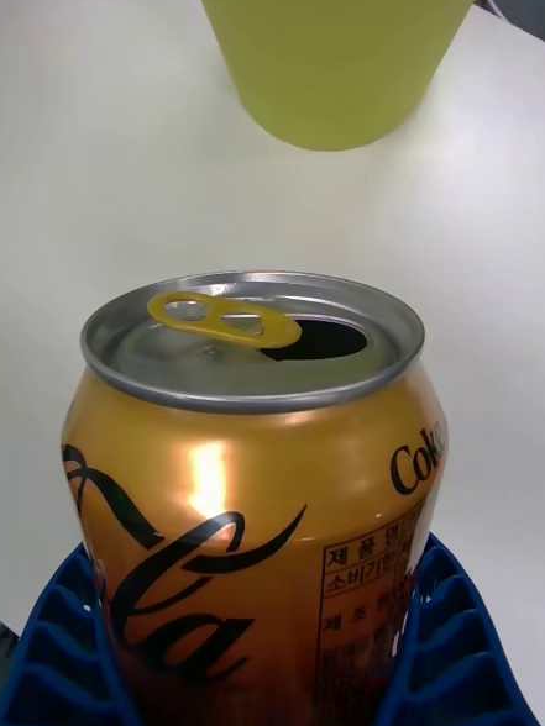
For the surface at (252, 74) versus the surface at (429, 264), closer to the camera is the surface at (252, 74).
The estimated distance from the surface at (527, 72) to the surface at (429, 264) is 16.1 cm.
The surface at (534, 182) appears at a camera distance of 35.3 cm.
